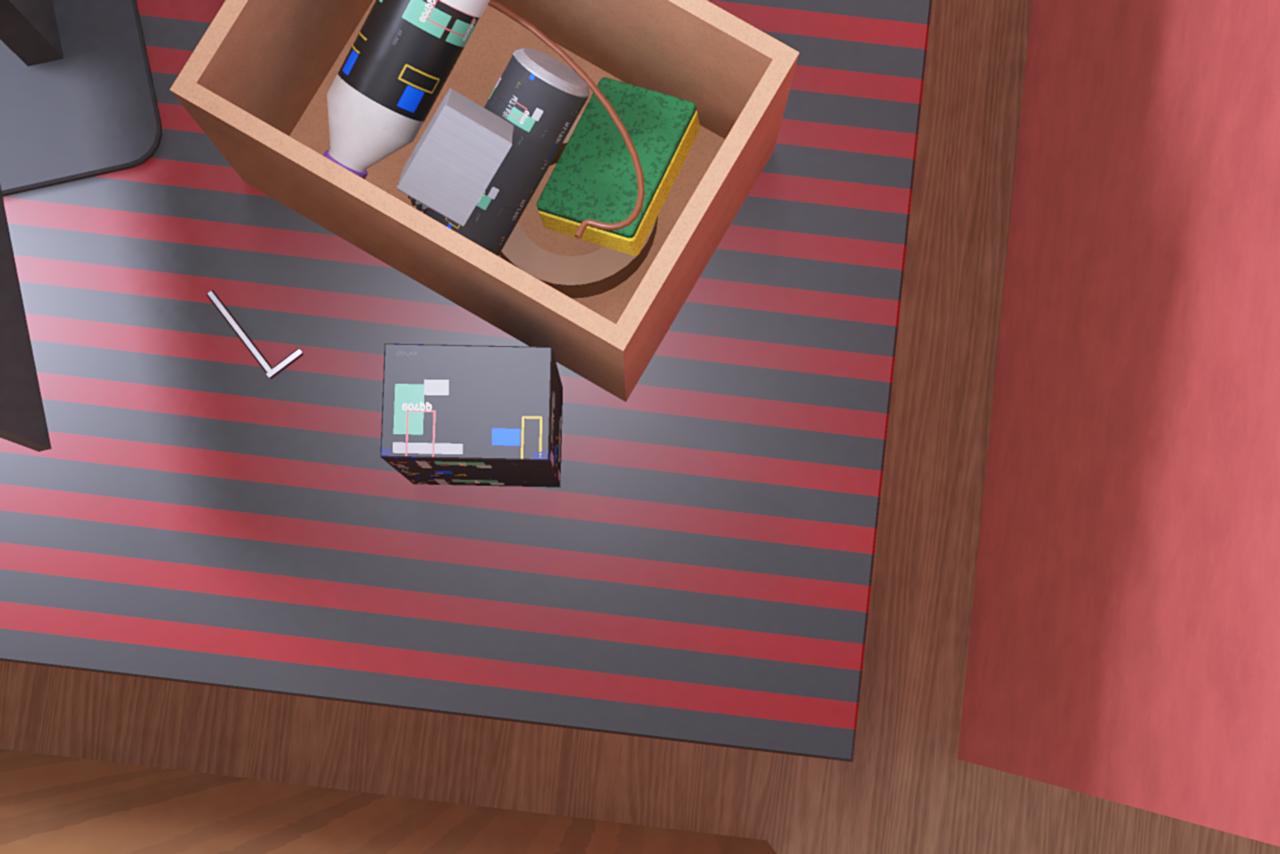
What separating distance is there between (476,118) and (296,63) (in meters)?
0.18

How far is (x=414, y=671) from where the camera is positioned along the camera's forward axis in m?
1.34

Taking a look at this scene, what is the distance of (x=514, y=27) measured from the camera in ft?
4.58

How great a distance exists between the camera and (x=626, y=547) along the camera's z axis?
1.35 metres

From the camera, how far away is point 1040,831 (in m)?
2.19

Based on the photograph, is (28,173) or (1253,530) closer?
(1253,530)

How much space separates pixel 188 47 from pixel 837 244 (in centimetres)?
46.3

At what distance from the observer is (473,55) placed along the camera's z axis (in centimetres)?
139.2

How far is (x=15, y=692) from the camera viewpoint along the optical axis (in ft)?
7.25

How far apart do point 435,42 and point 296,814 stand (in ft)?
2.79

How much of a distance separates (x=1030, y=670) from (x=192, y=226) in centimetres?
88.0

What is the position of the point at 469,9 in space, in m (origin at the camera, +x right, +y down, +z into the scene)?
(-0.104, -0.254, 1.240)

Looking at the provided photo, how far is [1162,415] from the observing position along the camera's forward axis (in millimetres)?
1463

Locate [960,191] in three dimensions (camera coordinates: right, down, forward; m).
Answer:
(0.357, -0.263, 2.275)

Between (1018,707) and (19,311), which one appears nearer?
(19,311)

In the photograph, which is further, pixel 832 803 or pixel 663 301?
pixel 832 803

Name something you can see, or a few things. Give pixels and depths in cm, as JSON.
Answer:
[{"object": "box", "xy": [472, 415], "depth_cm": 118.9}]

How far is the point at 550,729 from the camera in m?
2.20
